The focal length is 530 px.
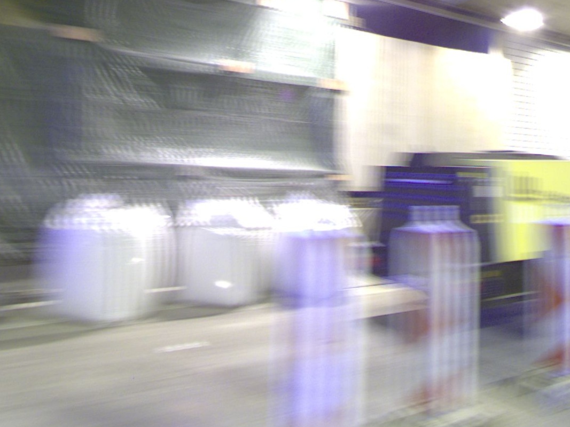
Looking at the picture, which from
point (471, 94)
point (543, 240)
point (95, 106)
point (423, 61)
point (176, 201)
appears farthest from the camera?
point (471, 94)

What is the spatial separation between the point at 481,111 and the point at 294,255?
5.68 meters

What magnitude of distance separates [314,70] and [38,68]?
3952 millimetres

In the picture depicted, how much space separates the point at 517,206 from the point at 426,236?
7.38 ft

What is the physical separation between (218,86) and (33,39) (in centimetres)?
242

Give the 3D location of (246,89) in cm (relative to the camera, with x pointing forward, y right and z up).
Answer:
(753, -57, 173)

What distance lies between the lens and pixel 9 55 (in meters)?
5.84

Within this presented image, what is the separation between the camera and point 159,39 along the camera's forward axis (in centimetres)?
685

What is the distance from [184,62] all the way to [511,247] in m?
4.56

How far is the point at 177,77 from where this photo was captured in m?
6.93

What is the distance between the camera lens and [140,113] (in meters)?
6.79

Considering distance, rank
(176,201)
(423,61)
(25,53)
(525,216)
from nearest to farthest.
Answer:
1. (525,216)
2. (25,53)
3. (176,201)
4. (423,61)

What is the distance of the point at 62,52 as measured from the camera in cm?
613

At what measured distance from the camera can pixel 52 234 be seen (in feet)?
16.7

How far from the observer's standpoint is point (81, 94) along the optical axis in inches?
247

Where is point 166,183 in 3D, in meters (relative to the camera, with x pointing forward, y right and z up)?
(6.87, -1.56, 0.38)

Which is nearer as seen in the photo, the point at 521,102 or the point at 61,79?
the point at 61,79

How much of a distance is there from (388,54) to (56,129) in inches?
213

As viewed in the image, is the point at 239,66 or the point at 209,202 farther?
the point at 239,66

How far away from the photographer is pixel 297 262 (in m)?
6.36

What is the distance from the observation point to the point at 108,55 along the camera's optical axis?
6.38m

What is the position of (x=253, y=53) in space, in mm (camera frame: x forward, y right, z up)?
(7482, -457, 2228)

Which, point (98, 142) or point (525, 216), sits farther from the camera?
point (98, 142)
